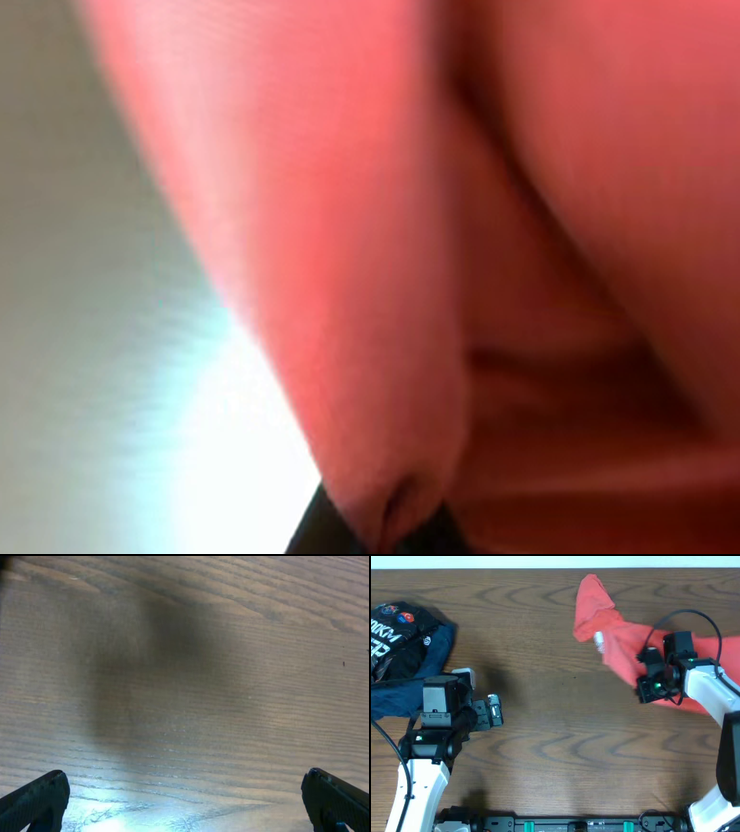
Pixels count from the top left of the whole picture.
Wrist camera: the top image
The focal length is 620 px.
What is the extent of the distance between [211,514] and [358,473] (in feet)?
0.218

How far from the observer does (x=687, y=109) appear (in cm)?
11.3

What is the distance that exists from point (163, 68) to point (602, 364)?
0.108 m

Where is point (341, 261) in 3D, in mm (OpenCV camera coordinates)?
(-6, -3, 122)

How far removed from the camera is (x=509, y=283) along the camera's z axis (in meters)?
0.125

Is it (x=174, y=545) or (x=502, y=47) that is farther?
(x=174, y=545)

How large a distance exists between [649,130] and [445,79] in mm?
39

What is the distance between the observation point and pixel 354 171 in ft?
0.390

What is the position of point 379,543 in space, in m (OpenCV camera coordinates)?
(0.001, 0.029, 0.067)

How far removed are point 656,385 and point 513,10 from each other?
0.081 meters

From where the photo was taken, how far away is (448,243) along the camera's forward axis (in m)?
0.122

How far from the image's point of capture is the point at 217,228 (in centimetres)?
12.7

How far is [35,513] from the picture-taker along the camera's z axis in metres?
0.152

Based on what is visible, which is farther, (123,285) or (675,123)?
(123,285)

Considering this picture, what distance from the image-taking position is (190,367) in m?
0.133

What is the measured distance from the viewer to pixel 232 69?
0.123 m

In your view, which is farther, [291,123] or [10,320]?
[10,320]

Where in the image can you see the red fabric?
(572, 229)
